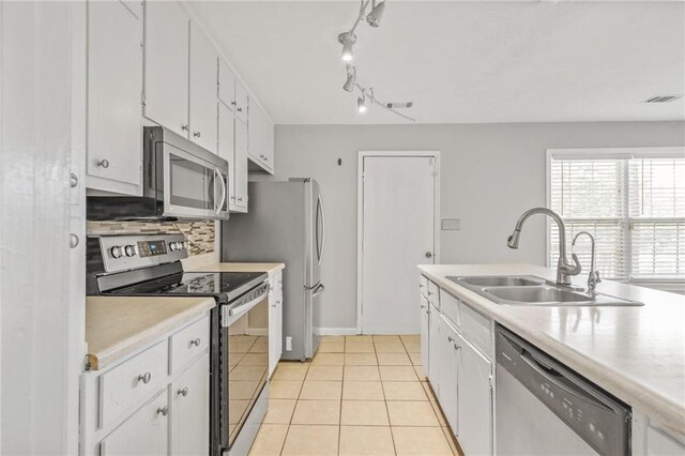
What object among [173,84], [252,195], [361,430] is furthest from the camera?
[252,195]

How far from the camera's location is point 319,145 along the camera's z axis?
427 cm

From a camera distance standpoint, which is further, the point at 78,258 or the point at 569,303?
the point at 569,303

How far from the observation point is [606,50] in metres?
2.51

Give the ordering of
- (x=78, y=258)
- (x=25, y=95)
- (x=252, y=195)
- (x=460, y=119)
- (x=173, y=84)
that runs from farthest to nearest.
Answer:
(x=460, y=119), (x=252, y=195), (x=173, y=84), (x=78, y=258), (x=25, y=95)

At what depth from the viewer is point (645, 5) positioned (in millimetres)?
2020

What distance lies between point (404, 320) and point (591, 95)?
284cm

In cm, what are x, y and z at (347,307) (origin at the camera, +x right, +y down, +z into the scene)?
(5, 90, 425)

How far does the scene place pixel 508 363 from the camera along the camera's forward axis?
1.31 m

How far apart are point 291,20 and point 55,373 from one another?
2.11 meters

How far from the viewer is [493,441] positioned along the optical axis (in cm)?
145

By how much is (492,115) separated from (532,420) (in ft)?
11.3

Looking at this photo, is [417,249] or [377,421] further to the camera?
[417,249]

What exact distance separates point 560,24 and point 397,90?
4.25 feet

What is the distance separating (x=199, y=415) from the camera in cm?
149

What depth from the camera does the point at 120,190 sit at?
146 centimetres

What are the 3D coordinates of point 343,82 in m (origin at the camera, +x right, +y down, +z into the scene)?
(0.00, -1.18, 3.06)

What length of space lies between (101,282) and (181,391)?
0.69 meters

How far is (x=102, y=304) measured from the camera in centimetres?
146

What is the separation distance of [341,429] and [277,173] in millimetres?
2826

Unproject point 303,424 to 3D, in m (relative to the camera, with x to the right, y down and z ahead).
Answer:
(-0.24, 1.20, 2.31)

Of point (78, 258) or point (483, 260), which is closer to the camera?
point (78, 258)

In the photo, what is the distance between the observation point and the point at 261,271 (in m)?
2.69
